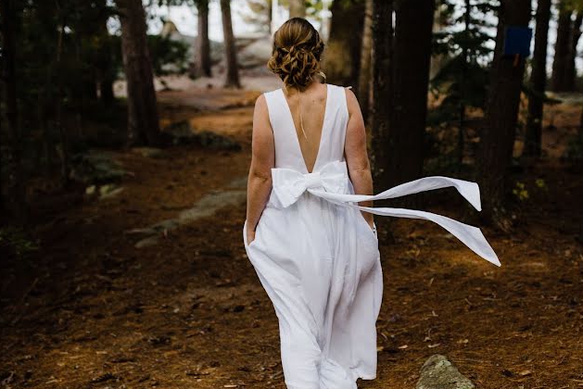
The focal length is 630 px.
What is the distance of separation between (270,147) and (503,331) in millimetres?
2593

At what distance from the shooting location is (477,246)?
360cm

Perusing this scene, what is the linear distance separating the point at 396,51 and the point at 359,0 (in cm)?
904

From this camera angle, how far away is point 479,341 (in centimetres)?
487

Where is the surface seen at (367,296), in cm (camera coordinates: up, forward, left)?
(-68, 415, -50)

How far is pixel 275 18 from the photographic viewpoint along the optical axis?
929 inches

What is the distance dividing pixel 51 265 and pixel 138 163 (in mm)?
5045

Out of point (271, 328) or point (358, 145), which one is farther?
point (271, 328)

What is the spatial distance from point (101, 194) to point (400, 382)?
26.2 ft

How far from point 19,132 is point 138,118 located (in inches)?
240

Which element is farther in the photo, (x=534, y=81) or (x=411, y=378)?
(x=534, y=81)

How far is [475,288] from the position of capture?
599 centimetres

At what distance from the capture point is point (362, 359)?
13.8ft

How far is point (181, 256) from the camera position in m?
8.10

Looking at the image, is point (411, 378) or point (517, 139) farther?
point (517, 139)

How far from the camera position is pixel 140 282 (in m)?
7.40

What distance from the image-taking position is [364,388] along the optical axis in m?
4.42

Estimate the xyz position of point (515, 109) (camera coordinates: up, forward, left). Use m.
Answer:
(0.98, 7.28, -2.59)

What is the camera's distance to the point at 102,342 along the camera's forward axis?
586 cm

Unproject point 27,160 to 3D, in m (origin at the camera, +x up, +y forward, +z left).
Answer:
(0.74, 14.16, 5.84)

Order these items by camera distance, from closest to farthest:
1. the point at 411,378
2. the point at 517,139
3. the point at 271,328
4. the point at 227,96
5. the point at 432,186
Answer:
1. the point at 432,186
2. the point at 411,378
3. the point at 271,328
4. the point at 517,139
5. the point at 227,96

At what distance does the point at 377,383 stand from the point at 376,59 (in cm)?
351

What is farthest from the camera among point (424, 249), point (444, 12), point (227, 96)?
point (227, 96)
